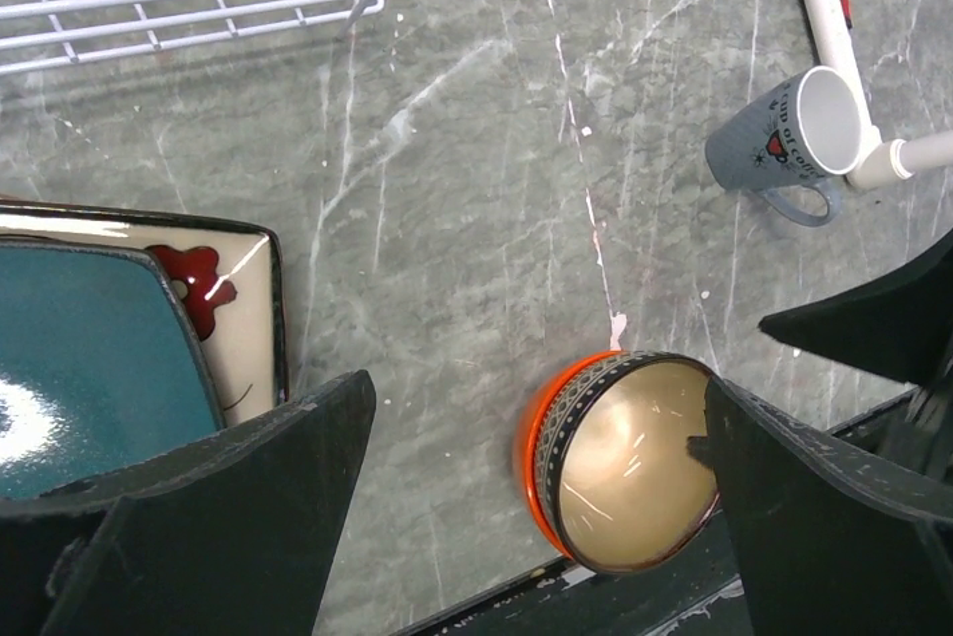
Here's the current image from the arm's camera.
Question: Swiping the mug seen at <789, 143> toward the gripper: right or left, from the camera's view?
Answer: left

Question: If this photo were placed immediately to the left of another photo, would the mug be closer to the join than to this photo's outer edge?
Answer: yes

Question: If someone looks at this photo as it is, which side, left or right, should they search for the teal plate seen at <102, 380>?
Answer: left

